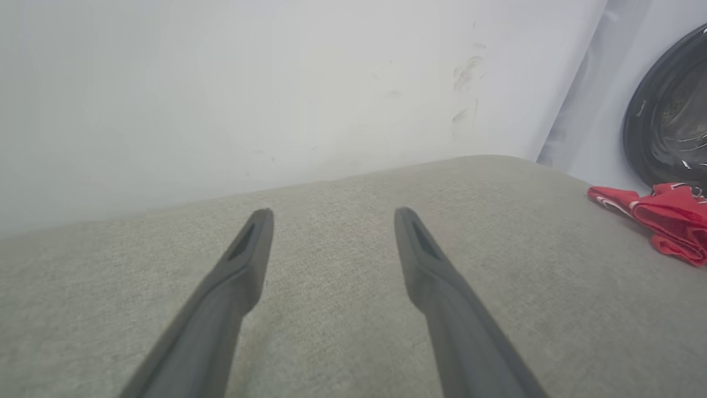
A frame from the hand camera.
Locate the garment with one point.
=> (685, 227)
